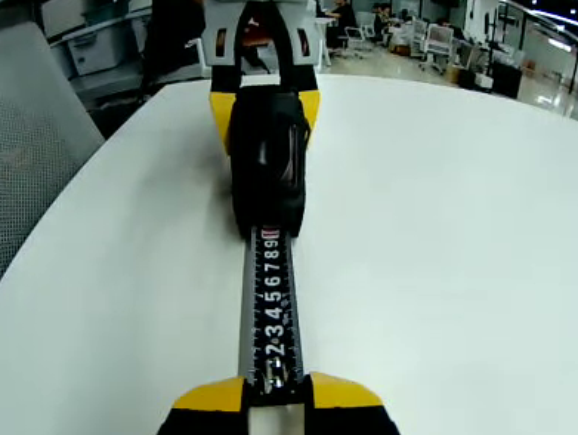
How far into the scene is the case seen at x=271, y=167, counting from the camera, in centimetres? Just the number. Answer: 17.6
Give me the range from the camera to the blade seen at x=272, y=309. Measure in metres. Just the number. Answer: 0.142
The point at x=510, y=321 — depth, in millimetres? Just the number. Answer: 149
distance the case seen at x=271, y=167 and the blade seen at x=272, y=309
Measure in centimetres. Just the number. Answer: 7.9
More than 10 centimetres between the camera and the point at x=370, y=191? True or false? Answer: true
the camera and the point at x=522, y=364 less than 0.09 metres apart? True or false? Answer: false
